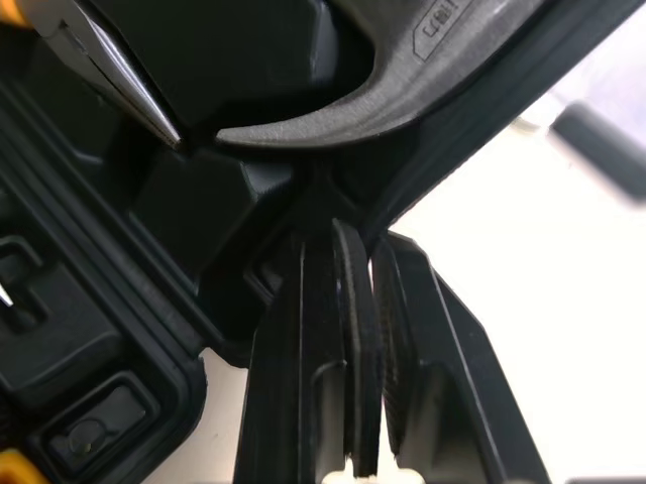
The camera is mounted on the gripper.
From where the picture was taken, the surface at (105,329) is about 5 inches away.
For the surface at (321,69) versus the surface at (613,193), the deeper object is the surface at (613,193).
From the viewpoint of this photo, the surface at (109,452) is 4 inches away.
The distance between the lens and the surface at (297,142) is 4 inches.
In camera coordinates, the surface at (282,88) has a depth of 3 inches.
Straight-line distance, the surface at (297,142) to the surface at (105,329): 3 inches.
